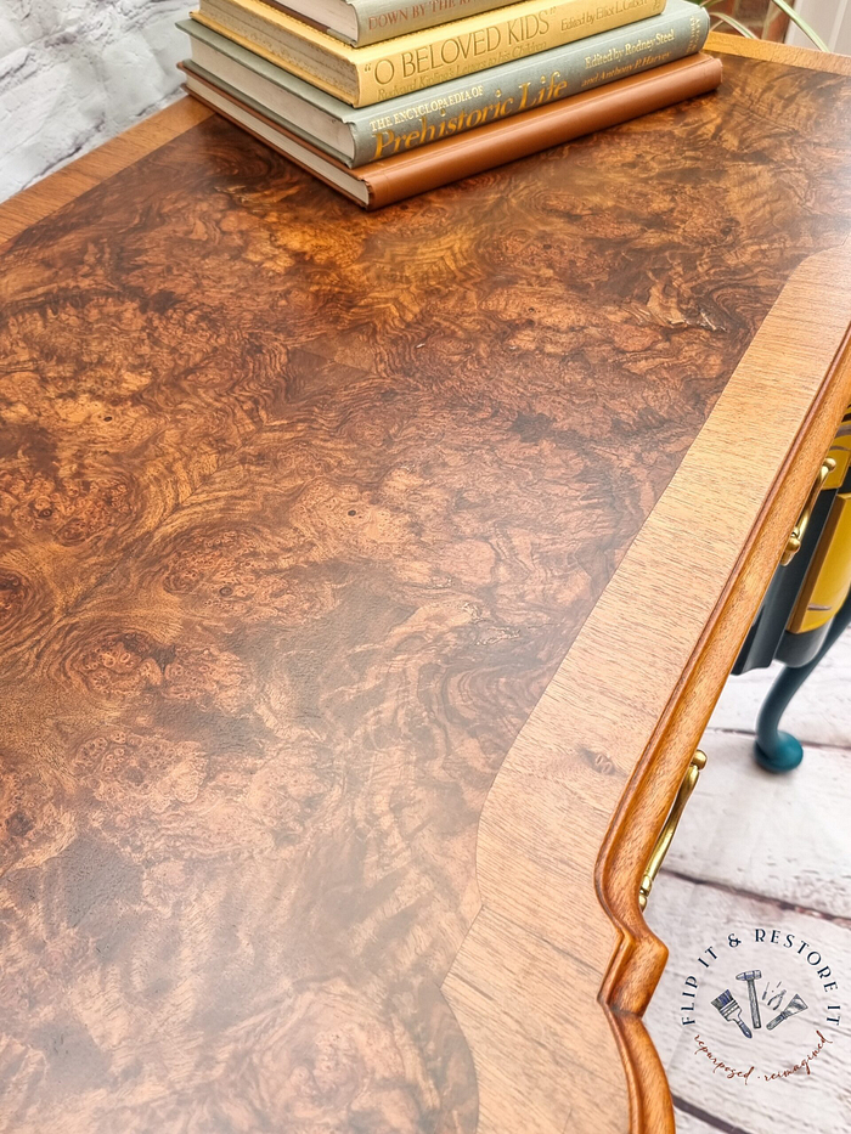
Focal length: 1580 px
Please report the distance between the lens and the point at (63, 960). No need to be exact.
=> 66 cm
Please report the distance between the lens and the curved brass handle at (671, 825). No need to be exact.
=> 77 cm
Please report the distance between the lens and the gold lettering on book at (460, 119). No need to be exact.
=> 97 cm
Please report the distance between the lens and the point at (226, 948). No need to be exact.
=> 66 cm
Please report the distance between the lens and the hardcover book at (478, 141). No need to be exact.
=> 99 cm
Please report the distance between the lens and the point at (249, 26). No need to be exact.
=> 99 cm
